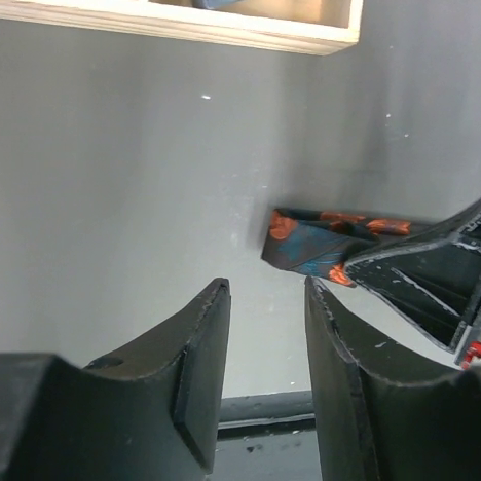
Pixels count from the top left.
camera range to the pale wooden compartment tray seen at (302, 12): 25.3 cm
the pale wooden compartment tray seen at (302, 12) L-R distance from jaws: Right 2.2 cm
